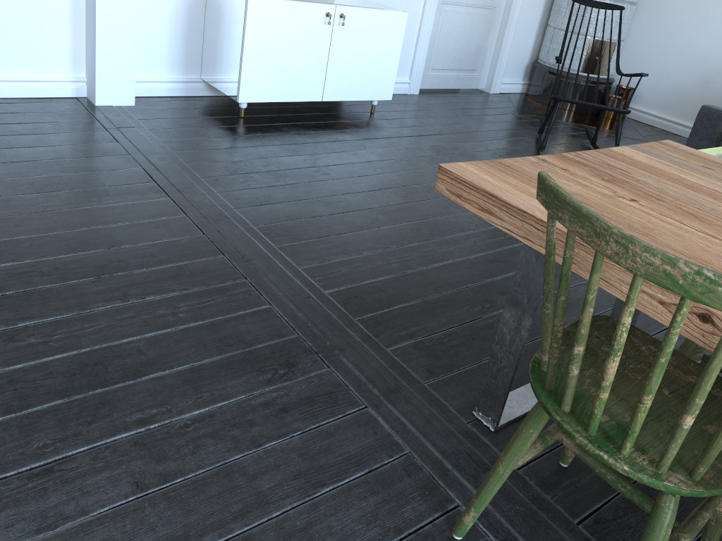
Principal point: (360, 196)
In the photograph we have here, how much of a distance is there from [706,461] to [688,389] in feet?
0.92

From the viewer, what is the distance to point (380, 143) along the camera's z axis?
3.84m

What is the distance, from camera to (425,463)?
1.50 m

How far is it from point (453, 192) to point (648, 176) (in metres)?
0.57

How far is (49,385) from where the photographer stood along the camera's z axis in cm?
153

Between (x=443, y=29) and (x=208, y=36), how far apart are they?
7.18 feet

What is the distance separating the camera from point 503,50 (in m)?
5.73

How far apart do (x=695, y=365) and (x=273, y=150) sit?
2478 millimetres

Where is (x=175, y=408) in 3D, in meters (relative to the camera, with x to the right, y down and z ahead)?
(-0.46, 0.52, 1.53)

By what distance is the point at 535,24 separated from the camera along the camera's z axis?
590 centimetres

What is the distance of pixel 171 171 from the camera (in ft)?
9.41

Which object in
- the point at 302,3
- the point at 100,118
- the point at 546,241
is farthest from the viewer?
the point at 302,3

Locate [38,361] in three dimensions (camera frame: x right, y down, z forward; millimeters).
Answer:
(-832, 426, 1601)

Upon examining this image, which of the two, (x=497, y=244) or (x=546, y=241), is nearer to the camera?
(x=546, y=241)

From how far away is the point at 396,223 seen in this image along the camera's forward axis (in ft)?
9.09

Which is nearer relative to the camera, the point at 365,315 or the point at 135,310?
the point at 135,310

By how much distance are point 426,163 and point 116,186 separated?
1.73 meters

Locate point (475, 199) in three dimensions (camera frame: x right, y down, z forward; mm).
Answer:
(234, 5, 1266)

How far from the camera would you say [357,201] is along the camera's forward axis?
2932mm

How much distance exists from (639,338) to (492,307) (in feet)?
2.97

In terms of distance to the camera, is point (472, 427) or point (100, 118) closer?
point (472, 427)

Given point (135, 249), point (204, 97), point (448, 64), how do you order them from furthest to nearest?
point (448, 64) → point (204, 97) → point (135, 249)

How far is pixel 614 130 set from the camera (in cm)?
528
